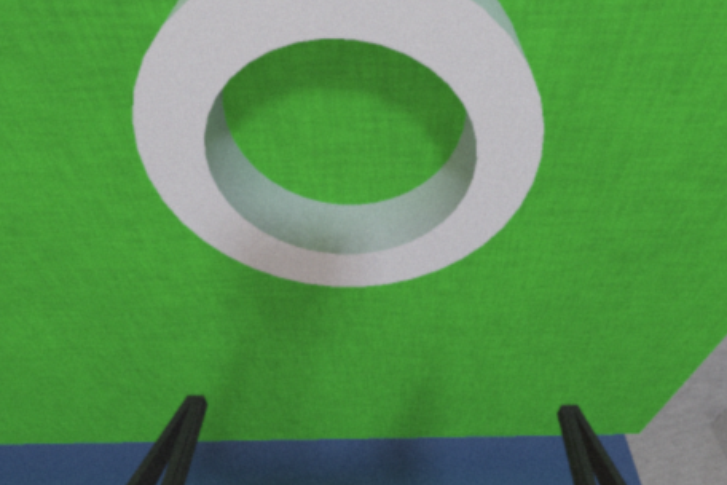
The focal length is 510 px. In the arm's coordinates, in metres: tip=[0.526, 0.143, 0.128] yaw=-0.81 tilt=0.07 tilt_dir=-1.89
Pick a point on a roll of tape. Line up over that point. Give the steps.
Roll of tape: at (338, 0)
Spot straight below the gripper: (380, 174)
Offset right in the image ≈ -0.010 m
Offset up in the image ≈ 0.069 m
Image right, in the arm's axes = (cos(yaw), sin(yaw)) = (cos(-0.81), sin(-0.81)) = (0.689, -0.724)
Image up, in the arm's axes = (-sin(yaw), cos(yaw)) = (0.724, 0.689)
Move = offset right * image right + offset up * image up = -0.010 * (0.689, -0.724) + 0.069 * (0.724, 0.689) = (0.043, 0.055) m
Goal = tip + move = (0.526, 0.143) + (0.043, 0.055) = (0.569, 0.198) m
Distance to move = sqrt(0.043^2 + 0.055^2) = 0.070 m
Lined up to begin with (within 0.02 m)? 0.070 >= 0.02, so no
